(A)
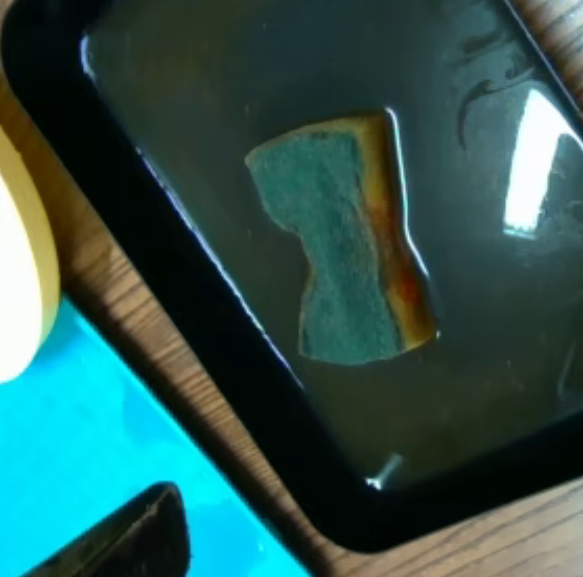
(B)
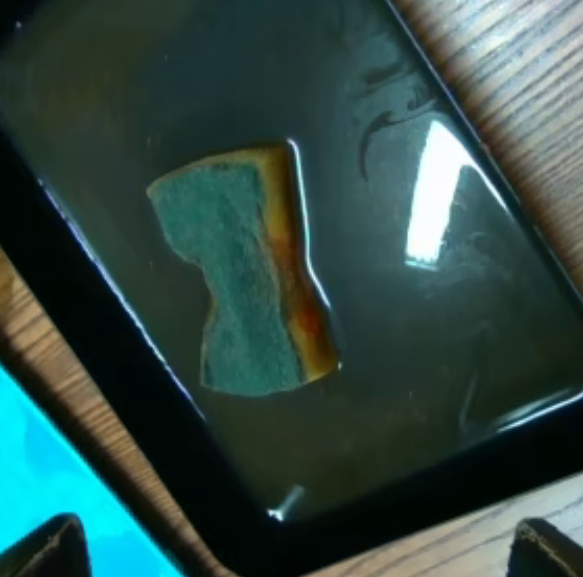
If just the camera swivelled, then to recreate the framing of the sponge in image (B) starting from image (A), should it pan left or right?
Right
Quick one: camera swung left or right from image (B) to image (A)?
Left
